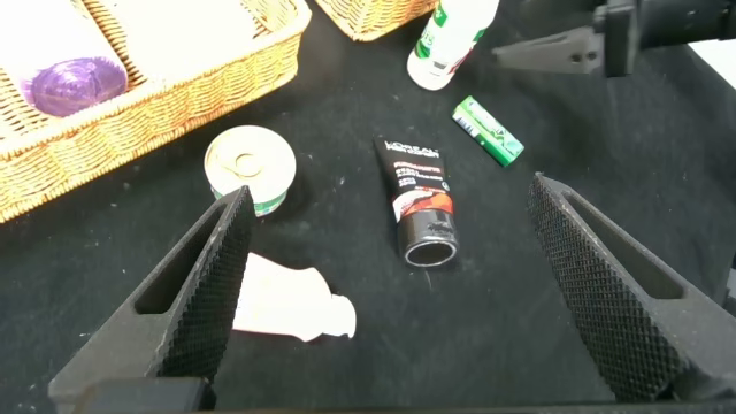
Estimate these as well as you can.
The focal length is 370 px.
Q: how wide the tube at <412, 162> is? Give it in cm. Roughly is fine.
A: 5 cm
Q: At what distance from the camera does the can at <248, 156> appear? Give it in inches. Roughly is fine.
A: 11 in
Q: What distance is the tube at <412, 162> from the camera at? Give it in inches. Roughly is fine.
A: 13 in
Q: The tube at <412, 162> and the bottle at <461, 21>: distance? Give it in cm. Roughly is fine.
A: 13 cm
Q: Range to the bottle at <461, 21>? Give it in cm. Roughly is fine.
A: 33 cm
